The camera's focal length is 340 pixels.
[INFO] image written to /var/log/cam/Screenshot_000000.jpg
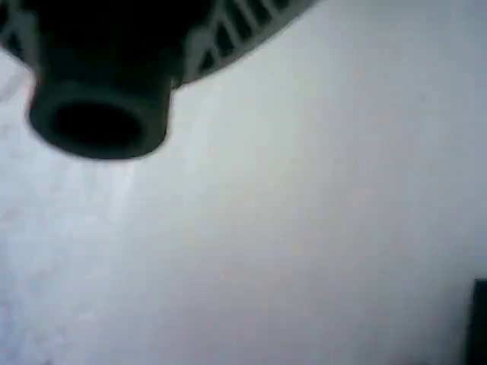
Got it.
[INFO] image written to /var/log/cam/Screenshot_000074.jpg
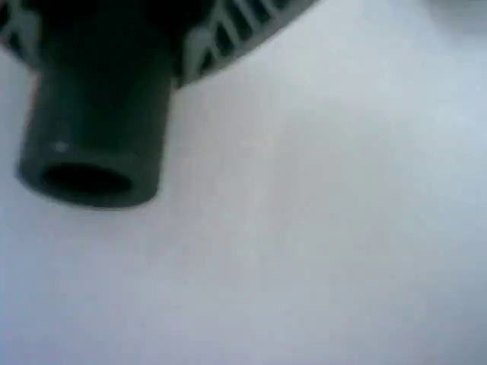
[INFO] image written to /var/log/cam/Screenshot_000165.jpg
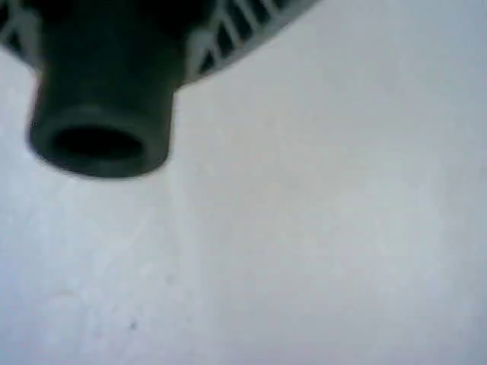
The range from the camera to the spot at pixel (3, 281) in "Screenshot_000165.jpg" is 26.6cm.
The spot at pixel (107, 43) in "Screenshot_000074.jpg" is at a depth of 6.3cm.
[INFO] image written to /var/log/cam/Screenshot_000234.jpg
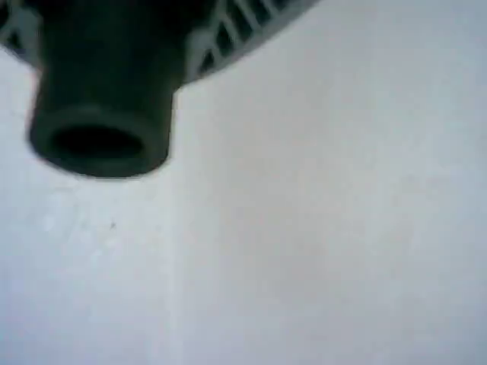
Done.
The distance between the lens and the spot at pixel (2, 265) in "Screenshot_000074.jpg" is 15.1cm.
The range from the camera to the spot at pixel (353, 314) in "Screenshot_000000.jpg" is 23.3cm.
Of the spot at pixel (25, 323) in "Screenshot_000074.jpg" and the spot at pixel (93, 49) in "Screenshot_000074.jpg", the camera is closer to the spot at pixel (93, 49) in "Screenshot_000074.jpg".
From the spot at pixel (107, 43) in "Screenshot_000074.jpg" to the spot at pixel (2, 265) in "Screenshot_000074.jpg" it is 13.6cm.
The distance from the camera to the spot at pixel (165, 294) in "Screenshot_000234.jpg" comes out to 27.2cm.
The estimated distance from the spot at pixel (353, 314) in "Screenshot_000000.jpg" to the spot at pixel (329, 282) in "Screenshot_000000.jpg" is 2.7cm.
